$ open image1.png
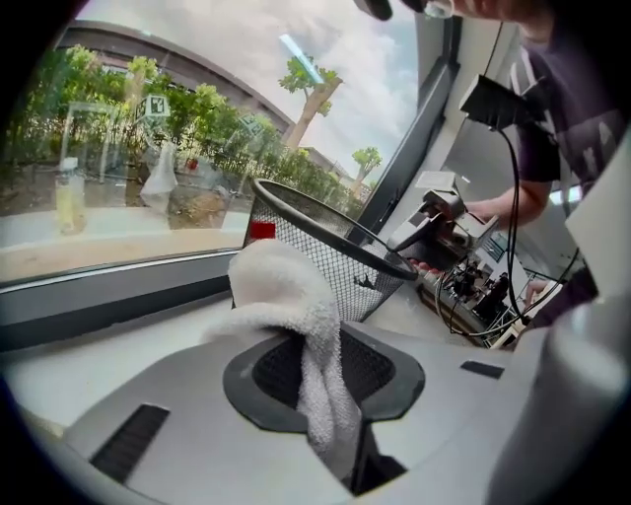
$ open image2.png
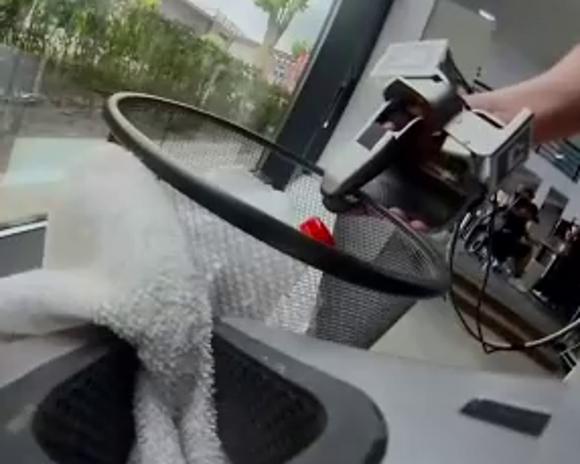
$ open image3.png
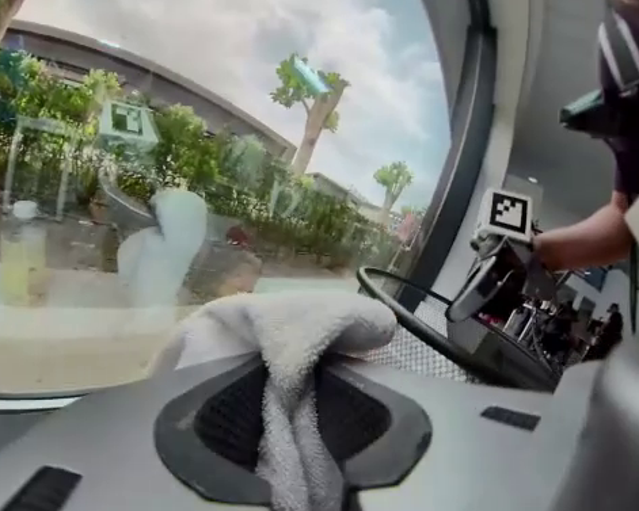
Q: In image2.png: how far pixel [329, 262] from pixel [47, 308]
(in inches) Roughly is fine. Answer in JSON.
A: {"estimate_in": 4}
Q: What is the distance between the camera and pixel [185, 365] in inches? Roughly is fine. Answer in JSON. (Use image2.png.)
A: {"estimate_in": 3}
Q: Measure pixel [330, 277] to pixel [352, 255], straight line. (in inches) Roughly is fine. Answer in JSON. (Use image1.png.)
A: {"estimate_in": 1}
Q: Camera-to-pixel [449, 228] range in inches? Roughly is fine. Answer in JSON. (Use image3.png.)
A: {"estimate_in": 43}
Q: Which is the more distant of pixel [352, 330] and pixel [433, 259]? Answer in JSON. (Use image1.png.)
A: {"estimate": "pixel [433, 259]"}
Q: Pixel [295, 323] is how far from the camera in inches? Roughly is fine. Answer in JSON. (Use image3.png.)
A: {"estimate_in": 4}
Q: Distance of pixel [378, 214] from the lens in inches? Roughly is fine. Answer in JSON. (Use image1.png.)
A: {"estimate_in": 42}
